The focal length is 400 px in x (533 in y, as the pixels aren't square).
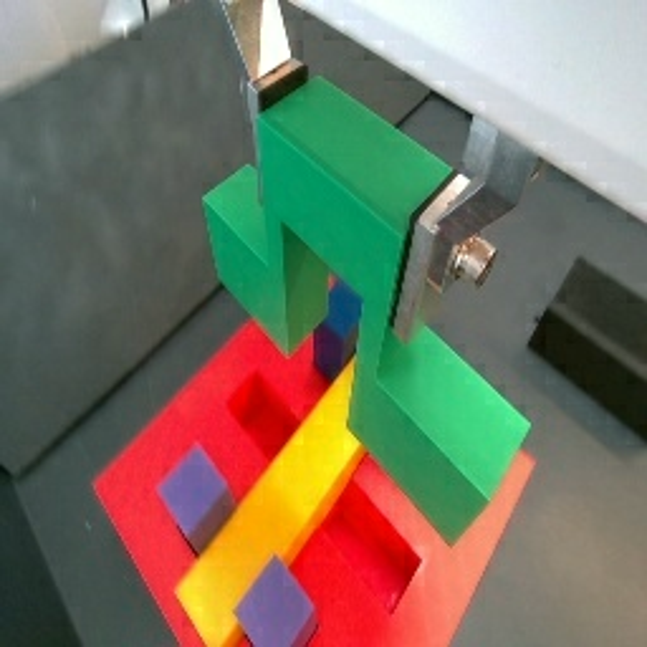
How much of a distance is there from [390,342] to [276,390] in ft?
0.537

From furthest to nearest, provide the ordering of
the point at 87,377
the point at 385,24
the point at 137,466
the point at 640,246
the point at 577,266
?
the point at 640,246 > the point at 577,266 > the point at 87,377 > the point at 137,466 > the point at 385,24

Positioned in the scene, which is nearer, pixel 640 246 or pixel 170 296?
pixel 170 296

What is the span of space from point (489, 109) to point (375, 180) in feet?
0.203

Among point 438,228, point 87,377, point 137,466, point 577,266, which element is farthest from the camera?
point 577,266

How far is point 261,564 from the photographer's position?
23.3 centimetres

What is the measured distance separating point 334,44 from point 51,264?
38.2 cm

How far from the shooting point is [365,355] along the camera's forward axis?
0.531 ft

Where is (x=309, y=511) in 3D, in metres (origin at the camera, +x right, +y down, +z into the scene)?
(-0.004, 0.087, 0.247)

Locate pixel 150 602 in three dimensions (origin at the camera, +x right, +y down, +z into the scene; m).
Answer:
(-0.126, 0.158, 0.298)

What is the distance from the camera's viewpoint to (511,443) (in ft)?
0.503

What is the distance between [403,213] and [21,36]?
936 millimetres

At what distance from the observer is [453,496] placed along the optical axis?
0.158 meters

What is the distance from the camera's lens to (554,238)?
0.465 m

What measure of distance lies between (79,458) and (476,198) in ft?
1.233

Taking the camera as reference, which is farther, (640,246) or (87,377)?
(640,246)

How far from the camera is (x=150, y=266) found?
39.6 centimetres

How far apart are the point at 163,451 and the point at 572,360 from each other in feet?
1.193

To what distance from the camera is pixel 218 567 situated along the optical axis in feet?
0.763

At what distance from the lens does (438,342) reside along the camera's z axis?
0.570 ft

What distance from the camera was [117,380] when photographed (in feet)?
1.255

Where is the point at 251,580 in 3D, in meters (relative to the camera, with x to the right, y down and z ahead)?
(-0.037, 0.111, 0.229)

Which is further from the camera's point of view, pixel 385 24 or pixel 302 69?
pixel 302 69
